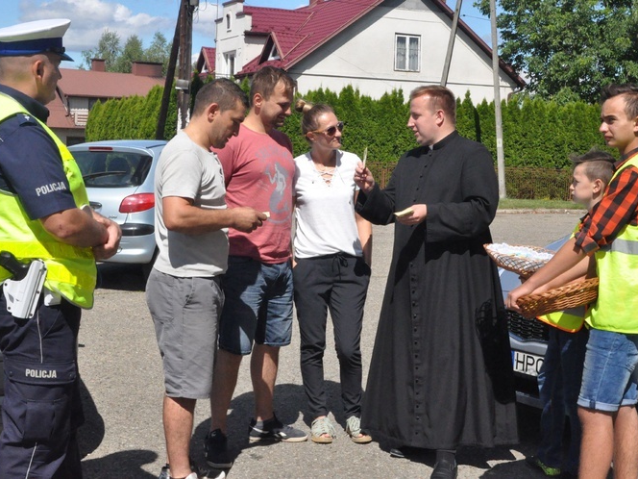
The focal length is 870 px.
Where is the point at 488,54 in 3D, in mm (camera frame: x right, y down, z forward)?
(7680, -8376, 39361)

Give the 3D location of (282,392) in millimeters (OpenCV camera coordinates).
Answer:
(-265, 1097, 6218)

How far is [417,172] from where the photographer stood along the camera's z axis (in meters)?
4.97

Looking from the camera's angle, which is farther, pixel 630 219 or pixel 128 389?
pixel 128 389

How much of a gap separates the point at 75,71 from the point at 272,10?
28.8 metres

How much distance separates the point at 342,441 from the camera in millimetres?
5250

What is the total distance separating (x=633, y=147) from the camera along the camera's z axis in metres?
3.91

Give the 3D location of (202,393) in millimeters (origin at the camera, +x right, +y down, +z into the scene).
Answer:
(-553, 731, 4116)

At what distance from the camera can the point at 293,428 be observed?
5277mm

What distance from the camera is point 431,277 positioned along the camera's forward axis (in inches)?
189

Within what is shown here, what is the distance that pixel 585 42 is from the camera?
131ft

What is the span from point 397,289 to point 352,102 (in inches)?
934

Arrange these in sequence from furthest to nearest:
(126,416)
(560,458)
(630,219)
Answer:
(126,416), (560,458), (630,219)

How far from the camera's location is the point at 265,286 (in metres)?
4.89

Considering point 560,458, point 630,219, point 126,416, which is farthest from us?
point 126,416

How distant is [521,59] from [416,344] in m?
39.1

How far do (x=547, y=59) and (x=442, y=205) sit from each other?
38.4m

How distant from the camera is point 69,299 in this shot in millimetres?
3223

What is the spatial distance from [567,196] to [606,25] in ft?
45.7

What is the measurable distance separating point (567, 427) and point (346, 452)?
4.76ft

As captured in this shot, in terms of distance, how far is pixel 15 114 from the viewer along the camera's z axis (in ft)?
10.1

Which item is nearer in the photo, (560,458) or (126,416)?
(560,458)
